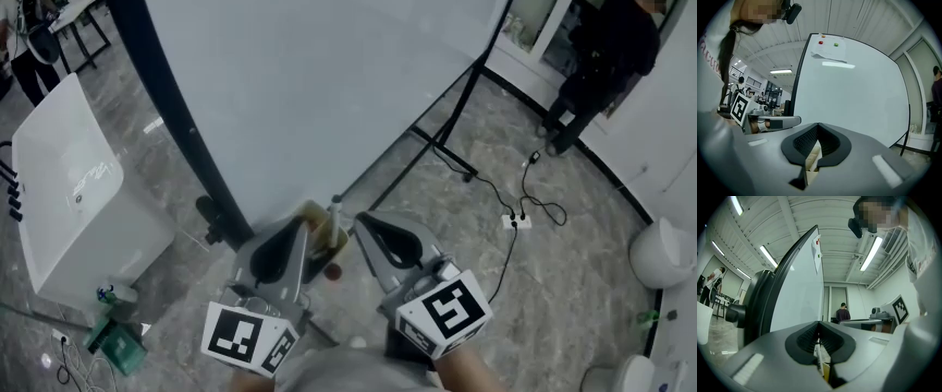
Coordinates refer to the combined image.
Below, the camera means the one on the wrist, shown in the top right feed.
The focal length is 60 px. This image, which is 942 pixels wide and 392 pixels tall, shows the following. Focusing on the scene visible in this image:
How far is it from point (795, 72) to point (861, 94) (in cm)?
276.2

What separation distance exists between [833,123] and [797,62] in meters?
2.248

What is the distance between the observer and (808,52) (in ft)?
0.875

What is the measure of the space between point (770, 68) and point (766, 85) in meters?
3.574

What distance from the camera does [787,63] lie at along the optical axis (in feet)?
6.039

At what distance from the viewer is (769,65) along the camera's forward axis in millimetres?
1764

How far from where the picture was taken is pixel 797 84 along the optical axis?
230 millimetres

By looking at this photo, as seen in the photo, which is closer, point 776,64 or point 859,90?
point 859,90

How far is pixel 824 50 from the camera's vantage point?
26.9 cm

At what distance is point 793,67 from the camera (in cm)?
204.3

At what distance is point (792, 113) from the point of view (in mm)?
205

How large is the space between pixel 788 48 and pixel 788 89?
308.9cm

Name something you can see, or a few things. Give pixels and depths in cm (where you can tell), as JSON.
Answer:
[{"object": "paper", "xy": [829, 54], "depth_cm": 26.4}, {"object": "beige holder", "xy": [811, 159]}]

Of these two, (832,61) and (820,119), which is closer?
(820,119)

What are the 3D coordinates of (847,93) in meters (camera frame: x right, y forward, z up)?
(0.116, 0.229, 0.015)

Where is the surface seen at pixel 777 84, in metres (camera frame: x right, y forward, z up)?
(-2.767, 3.285, 0.841)

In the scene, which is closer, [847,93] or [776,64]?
[847,93]

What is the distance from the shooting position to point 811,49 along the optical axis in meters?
0.272
